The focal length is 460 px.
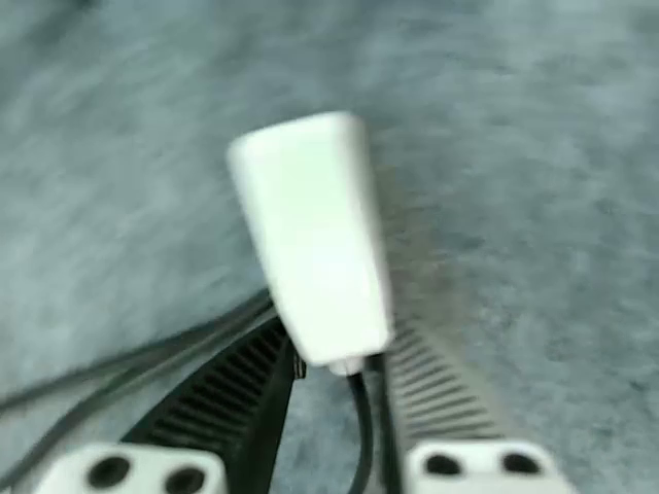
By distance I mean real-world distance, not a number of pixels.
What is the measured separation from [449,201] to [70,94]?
3.79 inches

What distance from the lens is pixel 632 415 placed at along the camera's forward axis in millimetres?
118

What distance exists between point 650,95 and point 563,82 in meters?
0.017

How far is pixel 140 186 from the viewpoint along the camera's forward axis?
0.120 m

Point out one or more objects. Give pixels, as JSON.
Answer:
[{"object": "white connector", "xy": [314, 237]}]

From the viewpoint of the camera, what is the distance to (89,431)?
0.151m

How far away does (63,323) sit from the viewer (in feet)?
0.454

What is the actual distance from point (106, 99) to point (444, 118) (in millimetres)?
81

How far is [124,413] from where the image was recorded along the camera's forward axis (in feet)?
0.477

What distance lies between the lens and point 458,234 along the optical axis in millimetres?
111

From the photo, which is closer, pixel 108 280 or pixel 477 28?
pixel 477 28

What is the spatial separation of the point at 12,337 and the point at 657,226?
0.178 meters

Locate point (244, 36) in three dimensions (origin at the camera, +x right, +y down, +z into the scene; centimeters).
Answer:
(-1.9, -4.7, 10.4)

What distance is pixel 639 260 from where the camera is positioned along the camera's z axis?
0.106 m

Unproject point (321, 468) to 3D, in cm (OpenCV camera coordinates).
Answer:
(-0.2, 6.6, 14.0)

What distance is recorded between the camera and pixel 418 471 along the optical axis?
0.073 m

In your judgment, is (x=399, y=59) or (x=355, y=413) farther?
(x=355, y=413)
